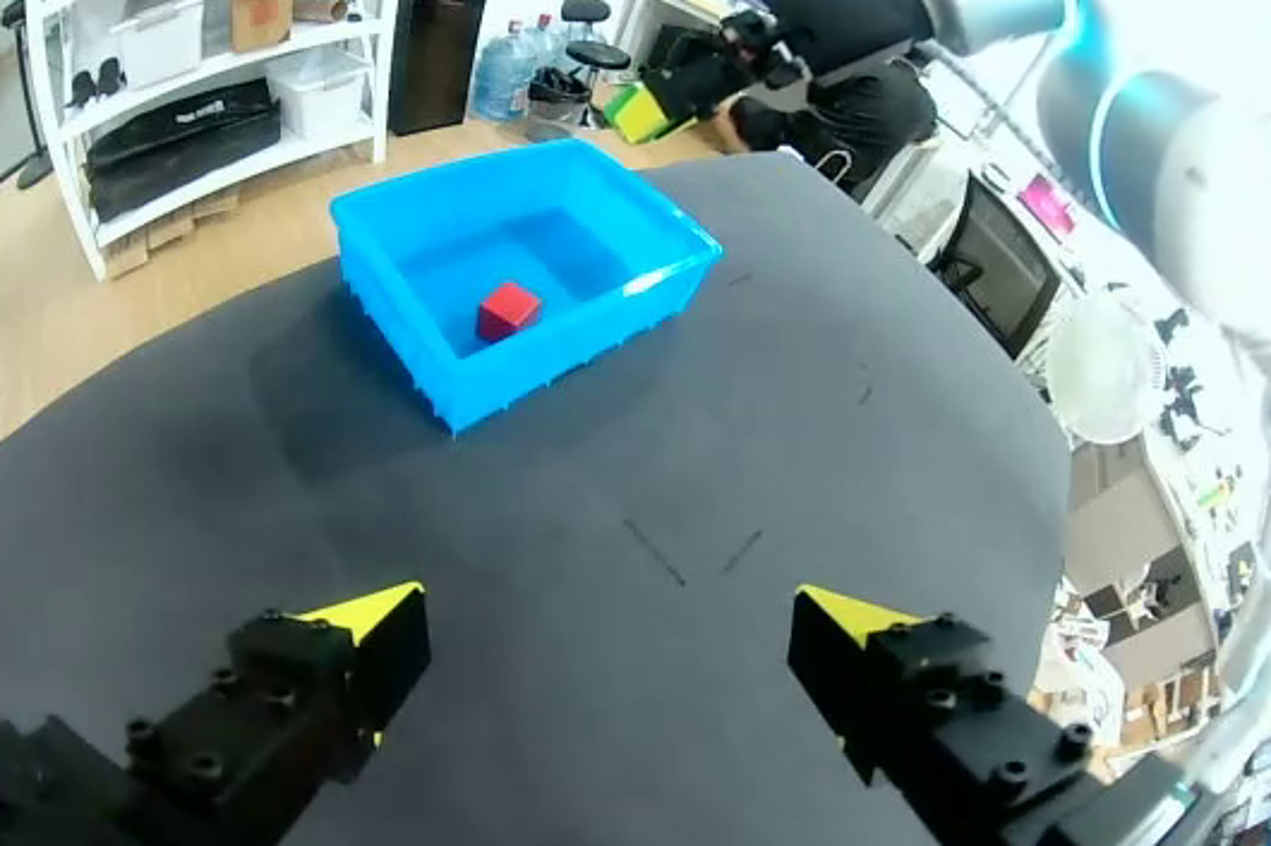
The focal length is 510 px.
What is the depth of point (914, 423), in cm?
42.7
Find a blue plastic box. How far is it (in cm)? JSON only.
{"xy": [550, 219], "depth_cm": 42.3}
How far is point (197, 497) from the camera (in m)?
0.212
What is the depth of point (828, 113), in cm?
150.7
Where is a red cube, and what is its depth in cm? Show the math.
Position in the image: (507, 307)
Endpoints: (481, 337), (527, 291)
Size in pixels = sqrt((527 - 481)**2 + (337 - 291)**2) = 65 px
True size ~ 4.2 cm
Distance = focal length * true size / size in pixels = 510 * 4.2 / 65 = 33.0 cm
